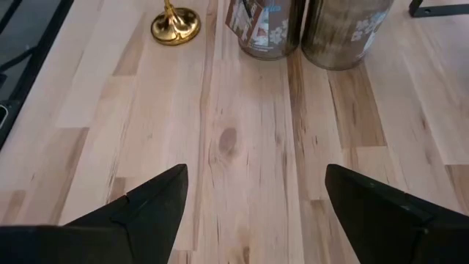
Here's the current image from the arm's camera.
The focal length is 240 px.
[request] Does the paper tag near (242, 17) lie closer than 29 cm to the tips of the claw? Yes or no?
[reply] Yes
[request] How much should the hand move up or down, in its own frame, to line up with the black stand near (423, 14) (cm)?
[reply] up 9.2
[request] Exercise: find the lateral displacement from the fingertips to the black stand near (423, 14). (in cm)
[reply] right 21.9
[request] How far forward of the tool tip is the black stand near (423, 14), along the tool axis (cm)? Leave out the unit.
[reply] 23.2
